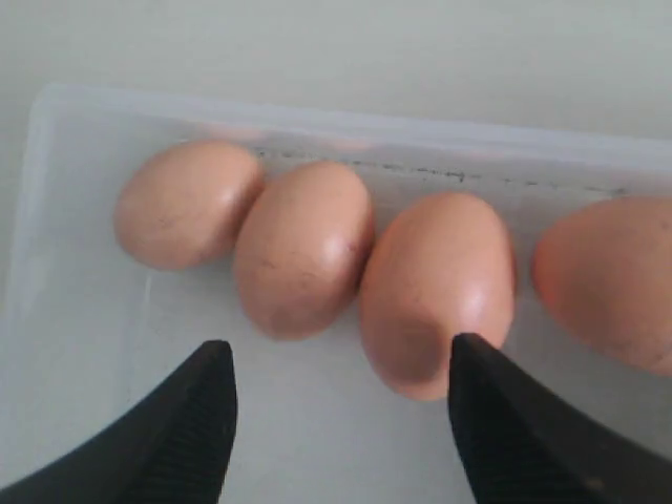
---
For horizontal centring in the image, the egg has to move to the left.
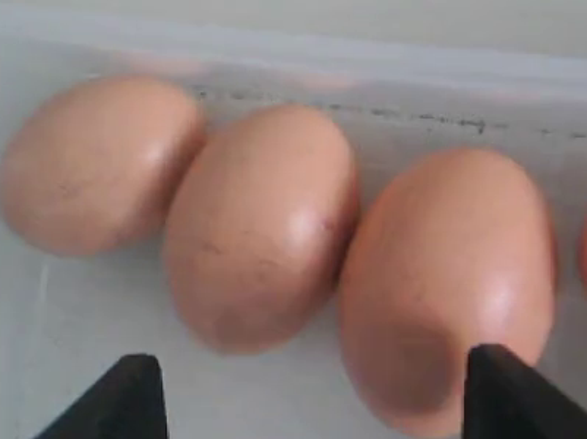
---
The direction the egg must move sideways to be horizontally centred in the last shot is left.
